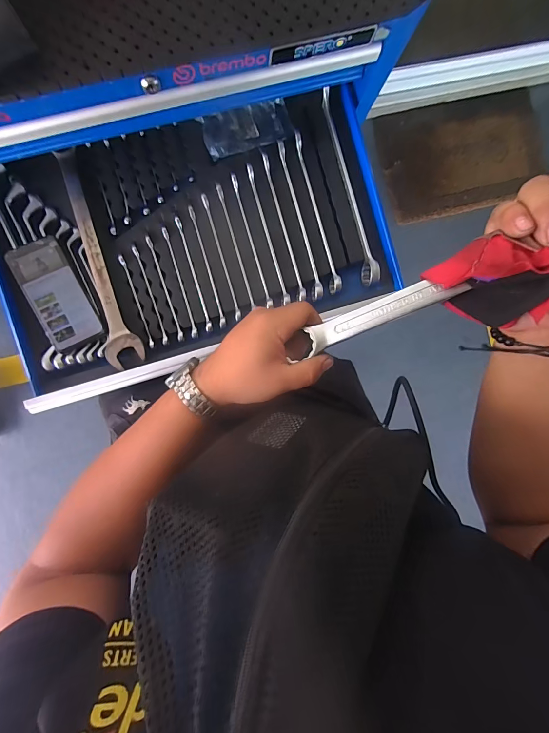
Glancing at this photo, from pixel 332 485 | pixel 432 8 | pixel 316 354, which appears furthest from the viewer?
pixel 432 8

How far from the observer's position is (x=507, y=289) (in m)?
0.249

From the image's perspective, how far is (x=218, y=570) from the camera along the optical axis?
0.163m

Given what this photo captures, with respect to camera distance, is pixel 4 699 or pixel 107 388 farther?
pixel 107 388

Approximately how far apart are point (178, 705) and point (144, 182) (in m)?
0.581

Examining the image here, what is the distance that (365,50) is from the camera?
427mm

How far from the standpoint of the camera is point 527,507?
0.320 metres

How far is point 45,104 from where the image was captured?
35.0 centimetres

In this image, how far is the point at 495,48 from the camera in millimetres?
1255

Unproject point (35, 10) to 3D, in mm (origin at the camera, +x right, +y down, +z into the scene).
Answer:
(-240, -357, 322)

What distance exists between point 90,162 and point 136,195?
0.078m

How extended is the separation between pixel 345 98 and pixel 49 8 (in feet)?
1.302

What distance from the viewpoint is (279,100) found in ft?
1.686

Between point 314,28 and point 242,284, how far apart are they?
1.007 feet

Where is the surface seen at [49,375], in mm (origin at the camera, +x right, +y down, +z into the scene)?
(-340, 14, 485)

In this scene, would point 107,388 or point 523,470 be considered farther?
point 107,388

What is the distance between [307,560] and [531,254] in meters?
0.233

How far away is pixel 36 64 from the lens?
1.055 feet

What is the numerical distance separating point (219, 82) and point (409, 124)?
52.13 inches

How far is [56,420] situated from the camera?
1.311 m

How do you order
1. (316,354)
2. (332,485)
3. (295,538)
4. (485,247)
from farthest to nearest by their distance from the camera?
(316,354), (485,247), (332,485), (295,538)

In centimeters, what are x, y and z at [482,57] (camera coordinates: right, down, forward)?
(76.6, -114.5, 125.9)

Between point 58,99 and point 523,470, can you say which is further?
point 58,99
